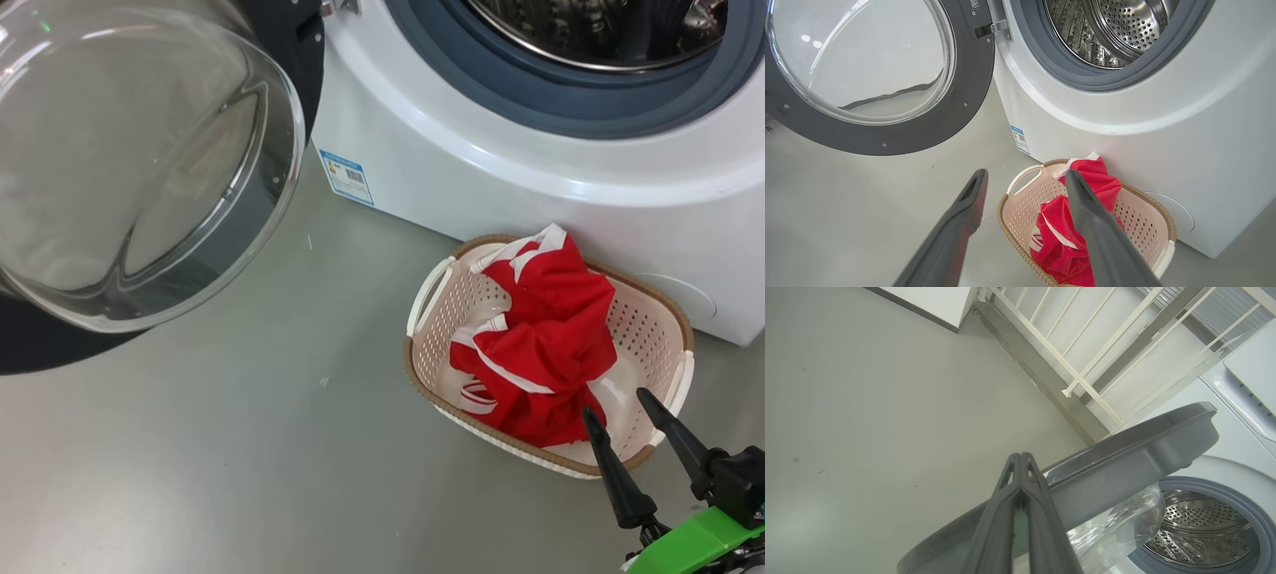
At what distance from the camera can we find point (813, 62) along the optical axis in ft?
1.007

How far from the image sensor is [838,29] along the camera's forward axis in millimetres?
306

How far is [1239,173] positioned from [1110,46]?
0.509 metres

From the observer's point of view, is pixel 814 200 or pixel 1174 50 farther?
pixel 814 200

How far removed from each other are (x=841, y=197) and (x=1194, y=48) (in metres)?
1.200

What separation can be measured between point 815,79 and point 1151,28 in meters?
0.784

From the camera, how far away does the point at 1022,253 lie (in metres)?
0.352

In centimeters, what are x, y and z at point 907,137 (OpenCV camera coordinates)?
(-26.2, -1.1, 45.9)

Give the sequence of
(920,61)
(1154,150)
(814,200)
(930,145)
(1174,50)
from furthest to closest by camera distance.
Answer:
(814,200)
(930,145)
(920,61)
(1154,150)
(1174,50)

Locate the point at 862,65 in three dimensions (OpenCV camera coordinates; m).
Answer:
(-0.281, -0.140, 0.344)

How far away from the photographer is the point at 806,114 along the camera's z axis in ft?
1.160

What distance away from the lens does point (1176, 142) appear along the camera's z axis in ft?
0.917

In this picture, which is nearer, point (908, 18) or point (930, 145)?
point (908, 18)

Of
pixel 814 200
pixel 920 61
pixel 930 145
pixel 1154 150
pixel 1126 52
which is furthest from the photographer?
pixel 814 200

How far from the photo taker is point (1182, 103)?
259mm

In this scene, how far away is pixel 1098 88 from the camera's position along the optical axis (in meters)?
0.354

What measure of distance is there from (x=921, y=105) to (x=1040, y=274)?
0.407m

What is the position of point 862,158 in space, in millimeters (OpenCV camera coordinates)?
(-826, 87, 1018)

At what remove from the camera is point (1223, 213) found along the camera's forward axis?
27.8 cm

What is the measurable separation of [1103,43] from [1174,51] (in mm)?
429

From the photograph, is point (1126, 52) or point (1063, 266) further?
point (1126, 52)

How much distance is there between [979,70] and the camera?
453mm

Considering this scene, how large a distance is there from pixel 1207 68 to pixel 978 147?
76.6cm
